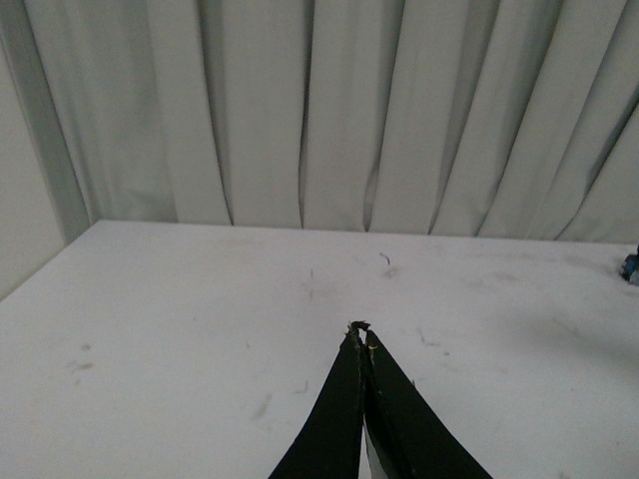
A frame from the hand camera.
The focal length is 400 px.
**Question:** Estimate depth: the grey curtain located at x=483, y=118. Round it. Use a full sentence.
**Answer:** From where the picture was taken, the grey curtain located at x=483, y=118 is about 58 centimetres away.

